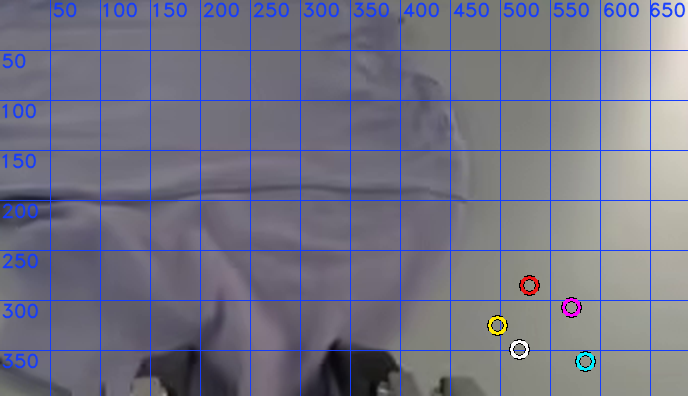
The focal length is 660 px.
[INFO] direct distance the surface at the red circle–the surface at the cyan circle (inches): 2
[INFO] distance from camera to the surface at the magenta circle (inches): 11
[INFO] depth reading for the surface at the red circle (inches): 12
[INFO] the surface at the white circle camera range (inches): 11
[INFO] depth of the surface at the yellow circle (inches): 11
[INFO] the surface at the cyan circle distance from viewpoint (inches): 11
